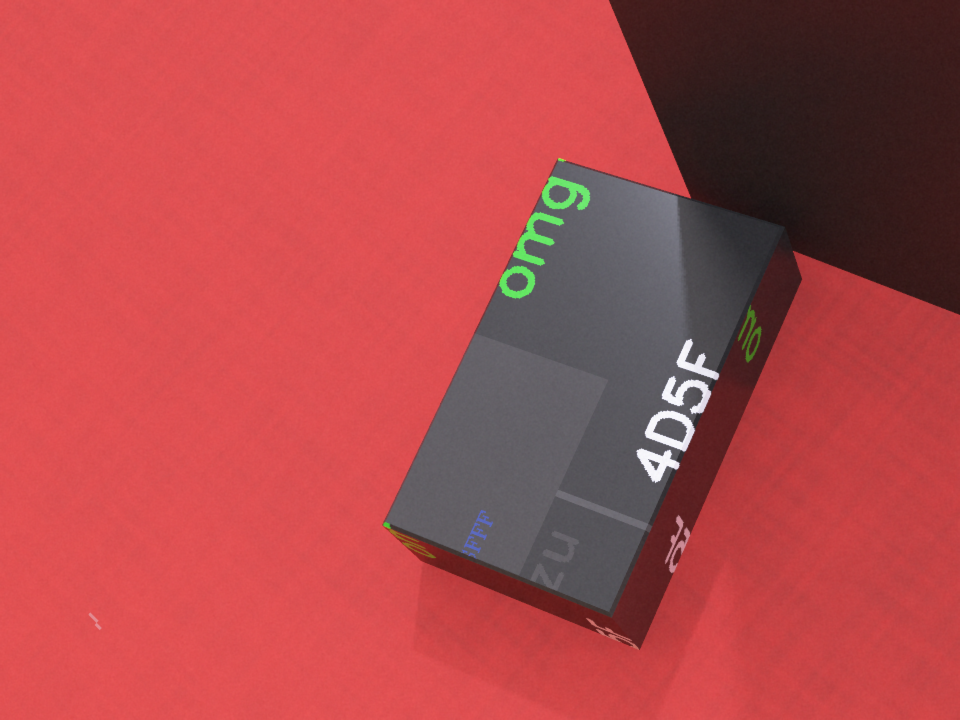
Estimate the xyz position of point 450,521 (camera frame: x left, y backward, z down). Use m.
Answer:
(0.006, -0.434, 0.035)

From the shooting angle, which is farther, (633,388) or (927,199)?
(633,388)

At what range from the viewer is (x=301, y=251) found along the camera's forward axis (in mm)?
506

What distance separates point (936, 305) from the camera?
453 millimetres

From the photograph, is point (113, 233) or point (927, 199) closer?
point (927, 199)

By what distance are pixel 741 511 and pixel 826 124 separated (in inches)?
3.87

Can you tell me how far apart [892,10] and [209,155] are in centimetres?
23.6

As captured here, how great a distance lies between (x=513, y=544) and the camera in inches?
16.84

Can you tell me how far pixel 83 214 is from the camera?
0.53m

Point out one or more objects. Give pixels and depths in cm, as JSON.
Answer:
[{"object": "box", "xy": [597, 399], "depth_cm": 43.5}]

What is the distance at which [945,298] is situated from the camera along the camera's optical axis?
1.463 feet

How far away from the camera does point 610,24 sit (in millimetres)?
505

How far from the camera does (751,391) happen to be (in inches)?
17.95

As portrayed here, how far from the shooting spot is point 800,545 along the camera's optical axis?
44.1 cm

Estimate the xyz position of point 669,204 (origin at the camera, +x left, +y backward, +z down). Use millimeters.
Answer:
(-43, -448, -35)

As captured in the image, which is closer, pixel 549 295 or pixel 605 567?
pixel 605 567

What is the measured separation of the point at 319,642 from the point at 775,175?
15.1cm

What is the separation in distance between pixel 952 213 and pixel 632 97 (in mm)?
116
